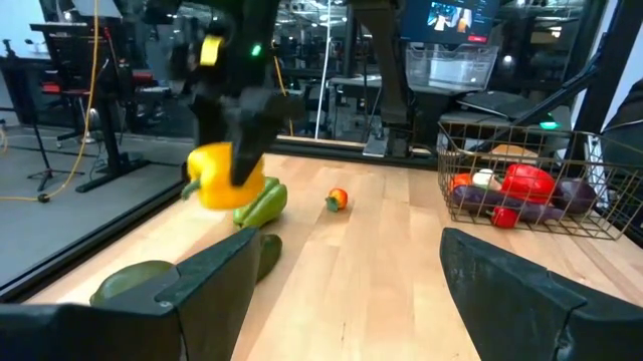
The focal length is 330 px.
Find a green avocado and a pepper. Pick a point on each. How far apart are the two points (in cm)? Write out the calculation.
Green avocado: at (142, 269), depth: about 31.1 cm
Pepper: at (222, 196), depth: about 33.7 cm
Offset in the image plane: about 9.9 cm
Depth offset = 33.7 - 31.1 = 2.6 cm
Distance = sqrt(offset in the image plane^2 + depth offset^2) = sqrt(9.9^2 + 2.6^2) = 10.2 cm
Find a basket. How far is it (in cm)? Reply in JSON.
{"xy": [575, 199], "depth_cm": 52.8}
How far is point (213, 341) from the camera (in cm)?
7.2
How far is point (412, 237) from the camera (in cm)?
47.3
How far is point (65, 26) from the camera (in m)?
1.977
